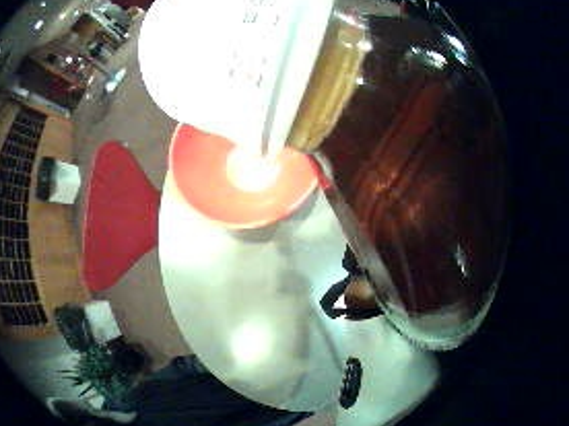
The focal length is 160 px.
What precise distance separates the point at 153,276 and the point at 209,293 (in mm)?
1354

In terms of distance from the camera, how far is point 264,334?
22.2 cm

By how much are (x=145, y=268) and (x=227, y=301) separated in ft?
4.71

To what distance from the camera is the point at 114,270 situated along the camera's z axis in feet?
1.07

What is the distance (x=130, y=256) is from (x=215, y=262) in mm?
480

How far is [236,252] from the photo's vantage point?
224 mm

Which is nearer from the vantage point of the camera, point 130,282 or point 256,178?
point 256,178

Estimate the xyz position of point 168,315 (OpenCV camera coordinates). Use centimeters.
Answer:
(-95.4, 98.6, 104.3)

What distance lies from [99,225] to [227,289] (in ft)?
1.53

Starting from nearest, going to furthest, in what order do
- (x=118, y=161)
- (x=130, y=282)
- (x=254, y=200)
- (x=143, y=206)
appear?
(x=254, y=200) < (x=118, y=161) < (x=143, y=206) < (x=130, y=282)

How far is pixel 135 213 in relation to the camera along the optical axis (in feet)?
1.32

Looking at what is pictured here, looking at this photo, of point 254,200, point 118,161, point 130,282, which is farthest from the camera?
point 130,282

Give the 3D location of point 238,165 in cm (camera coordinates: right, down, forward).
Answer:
(-6.4, -6.7, 21.2)

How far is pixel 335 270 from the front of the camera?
0.22 m

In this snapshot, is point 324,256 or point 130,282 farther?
point 130,282

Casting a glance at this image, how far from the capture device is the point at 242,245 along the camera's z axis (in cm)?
22.4

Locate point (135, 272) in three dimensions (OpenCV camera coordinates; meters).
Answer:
(-1.353, 0.643, 1.041)

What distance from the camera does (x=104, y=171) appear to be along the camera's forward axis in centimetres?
25.9

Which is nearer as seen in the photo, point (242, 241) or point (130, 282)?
point (242, 241)

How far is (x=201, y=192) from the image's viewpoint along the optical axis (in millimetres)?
173

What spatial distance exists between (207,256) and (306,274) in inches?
5.87

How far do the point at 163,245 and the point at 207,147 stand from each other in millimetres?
195

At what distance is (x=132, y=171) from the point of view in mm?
365
